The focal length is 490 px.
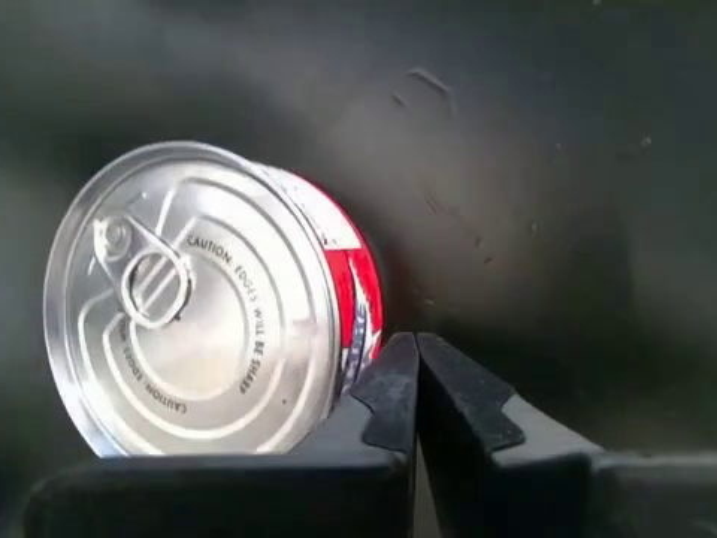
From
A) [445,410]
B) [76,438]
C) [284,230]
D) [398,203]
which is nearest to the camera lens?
[445,410]

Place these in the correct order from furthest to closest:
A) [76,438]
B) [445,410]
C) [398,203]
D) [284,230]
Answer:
[76,438] → [398,203] → [284,230] → [445,410]

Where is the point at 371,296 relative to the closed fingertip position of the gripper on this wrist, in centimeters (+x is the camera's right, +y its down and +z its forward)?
(-1.0, -1.2, 1.3)

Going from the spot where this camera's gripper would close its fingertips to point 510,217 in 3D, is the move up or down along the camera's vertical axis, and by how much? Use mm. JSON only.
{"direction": "up", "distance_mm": 32}

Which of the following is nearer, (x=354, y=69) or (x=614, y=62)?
(x=614, y=62)

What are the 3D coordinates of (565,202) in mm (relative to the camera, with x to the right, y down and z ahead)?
(49, -16, 112)

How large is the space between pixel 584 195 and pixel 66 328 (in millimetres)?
130

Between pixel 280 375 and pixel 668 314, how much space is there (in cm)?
8.7

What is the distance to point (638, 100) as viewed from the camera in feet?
0.347

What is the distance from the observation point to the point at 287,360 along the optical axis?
10.1 cm

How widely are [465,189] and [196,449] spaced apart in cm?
8.8

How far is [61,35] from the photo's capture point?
0.167m

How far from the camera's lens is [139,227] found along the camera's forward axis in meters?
0.111

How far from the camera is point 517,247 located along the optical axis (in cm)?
11.7

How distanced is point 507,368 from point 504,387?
0.150 feet

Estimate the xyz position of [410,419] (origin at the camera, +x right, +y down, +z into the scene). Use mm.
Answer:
(7, 21, 66)

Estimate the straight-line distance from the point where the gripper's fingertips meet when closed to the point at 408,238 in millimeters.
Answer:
32

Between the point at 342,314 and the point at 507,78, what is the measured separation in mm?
69

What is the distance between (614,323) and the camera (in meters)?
0.110

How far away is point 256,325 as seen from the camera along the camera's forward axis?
0.337 ft

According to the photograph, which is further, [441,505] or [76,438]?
[76,438]

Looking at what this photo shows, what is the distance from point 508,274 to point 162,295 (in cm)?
8.2

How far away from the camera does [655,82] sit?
10.4cm

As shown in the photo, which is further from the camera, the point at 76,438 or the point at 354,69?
the point at 76,438

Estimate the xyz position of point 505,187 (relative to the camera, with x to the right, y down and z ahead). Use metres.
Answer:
(0.036, -0.020, 0.117)

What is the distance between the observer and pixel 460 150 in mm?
121

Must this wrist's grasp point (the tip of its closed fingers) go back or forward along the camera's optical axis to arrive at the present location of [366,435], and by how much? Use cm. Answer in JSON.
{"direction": "back", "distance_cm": 4.7}
